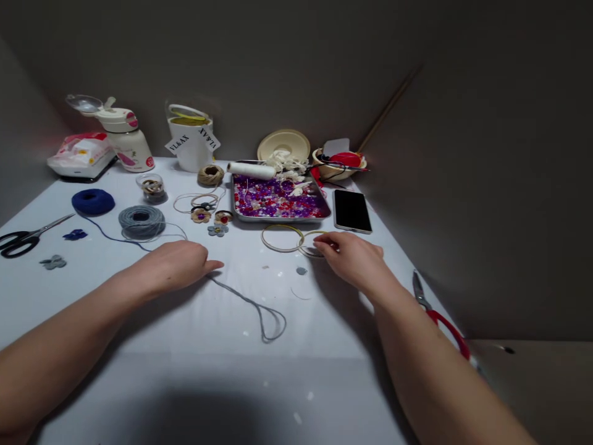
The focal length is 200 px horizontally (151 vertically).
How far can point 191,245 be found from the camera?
22.6 cm

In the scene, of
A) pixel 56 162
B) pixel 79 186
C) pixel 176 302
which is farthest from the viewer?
pixel 79 186

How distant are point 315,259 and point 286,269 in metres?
0.062

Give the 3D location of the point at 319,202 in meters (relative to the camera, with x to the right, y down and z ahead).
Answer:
(0.046, -0.061, 0.474)

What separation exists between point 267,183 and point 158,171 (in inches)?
12.03

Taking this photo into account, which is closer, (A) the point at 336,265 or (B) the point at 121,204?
(A) the point at 336,265

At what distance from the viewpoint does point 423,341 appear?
0.832 feet

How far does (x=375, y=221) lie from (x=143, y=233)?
486 millimetres

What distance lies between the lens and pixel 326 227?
46.1 centimetres

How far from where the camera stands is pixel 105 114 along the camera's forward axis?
0.295 metres

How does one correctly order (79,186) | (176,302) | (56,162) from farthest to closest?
(79,186), (56,162), (176,302)

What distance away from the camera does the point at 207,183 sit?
44.4 cm

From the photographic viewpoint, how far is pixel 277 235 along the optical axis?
39.9cm

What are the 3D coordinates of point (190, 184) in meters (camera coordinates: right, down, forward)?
(-0.263, -0.130, 0.447)

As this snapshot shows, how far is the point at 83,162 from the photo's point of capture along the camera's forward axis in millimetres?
319

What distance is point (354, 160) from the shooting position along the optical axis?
54.7 cm

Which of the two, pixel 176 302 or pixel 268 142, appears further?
pixel 268 142

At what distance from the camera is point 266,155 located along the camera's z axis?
54.6cm

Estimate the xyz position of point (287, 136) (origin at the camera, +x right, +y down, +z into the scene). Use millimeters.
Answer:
(-24, -302, 534)

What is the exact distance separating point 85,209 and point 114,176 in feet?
0.599

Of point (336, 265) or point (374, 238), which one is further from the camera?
point (374, 238)

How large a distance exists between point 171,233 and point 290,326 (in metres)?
0.285

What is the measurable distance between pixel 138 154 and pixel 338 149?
1.717 feet
